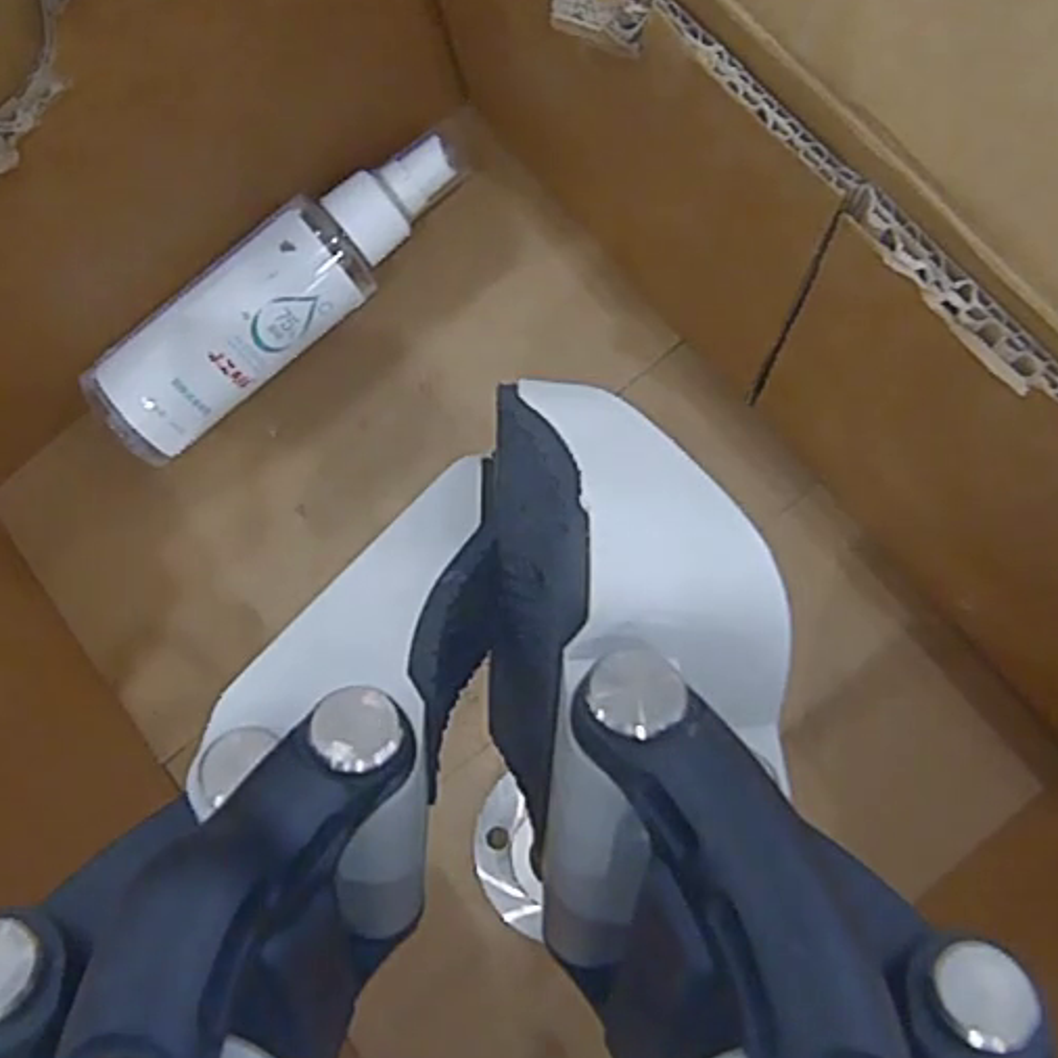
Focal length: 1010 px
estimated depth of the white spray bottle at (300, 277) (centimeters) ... 31.4
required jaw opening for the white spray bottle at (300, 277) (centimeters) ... 3.8
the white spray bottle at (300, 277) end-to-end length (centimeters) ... 13.8
